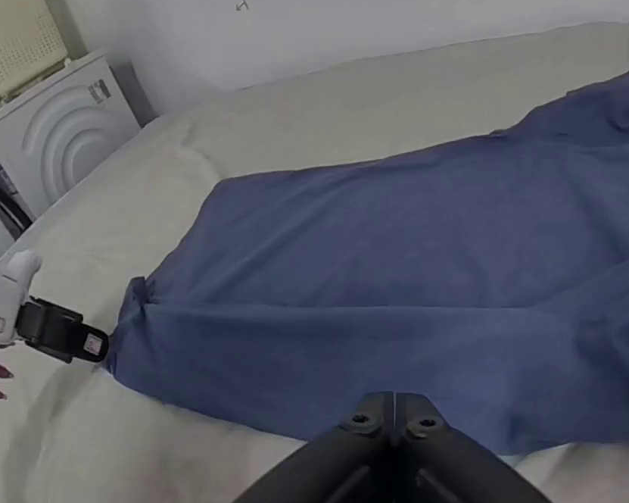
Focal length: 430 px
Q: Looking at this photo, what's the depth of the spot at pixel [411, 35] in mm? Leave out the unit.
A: 1031
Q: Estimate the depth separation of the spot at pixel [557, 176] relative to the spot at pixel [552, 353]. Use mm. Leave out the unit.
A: 136
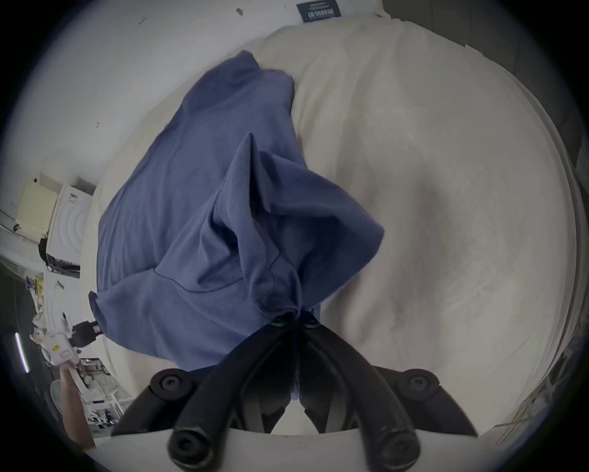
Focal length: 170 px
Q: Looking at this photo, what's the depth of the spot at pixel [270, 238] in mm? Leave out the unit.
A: 118
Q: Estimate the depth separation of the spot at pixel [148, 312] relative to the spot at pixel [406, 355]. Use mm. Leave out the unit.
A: 79
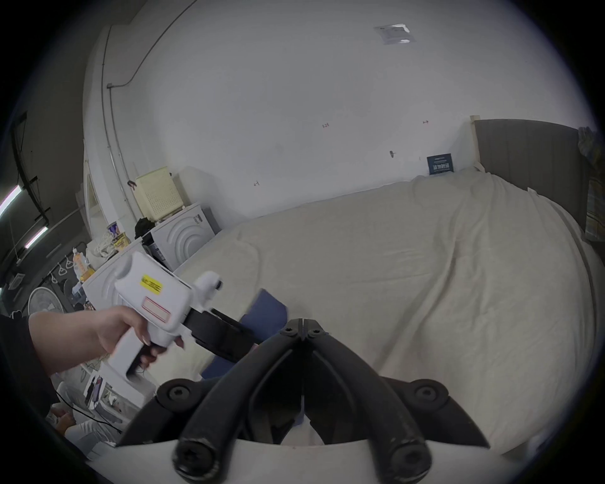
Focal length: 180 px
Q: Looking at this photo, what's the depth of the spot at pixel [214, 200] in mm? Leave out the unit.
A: 1556
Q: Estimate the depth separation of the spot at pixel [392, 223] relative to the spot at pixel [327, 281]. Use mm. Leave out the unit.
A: 113
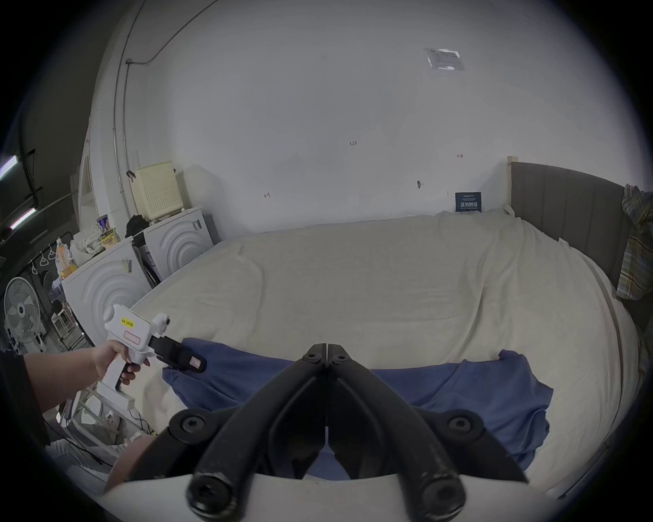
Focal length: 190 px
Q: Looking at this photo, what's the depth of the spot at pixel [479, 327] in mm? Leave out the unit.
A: 280
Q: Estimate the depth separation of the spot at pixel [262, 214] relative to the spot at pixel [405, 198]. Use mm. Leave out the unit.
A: 321
